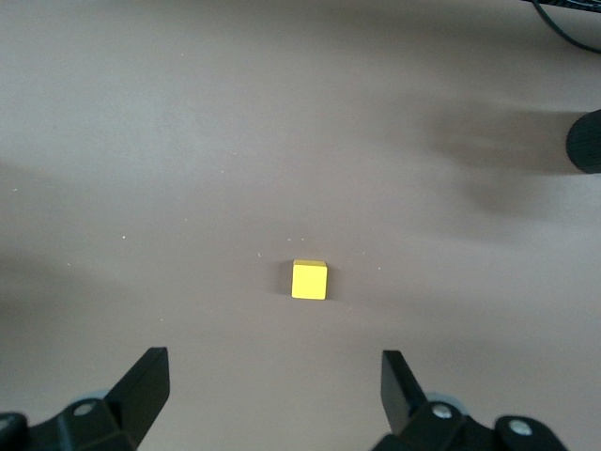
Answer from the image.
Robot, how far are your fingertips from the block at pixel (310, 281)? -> 372 mm.
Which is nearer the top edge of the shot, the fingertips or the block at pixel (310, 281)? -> The block at pixel (310, 281).
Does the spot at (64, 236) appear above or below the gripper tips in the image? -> Above.
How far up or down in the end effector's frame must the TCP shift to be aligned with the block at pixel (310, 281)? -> 63 mm down.
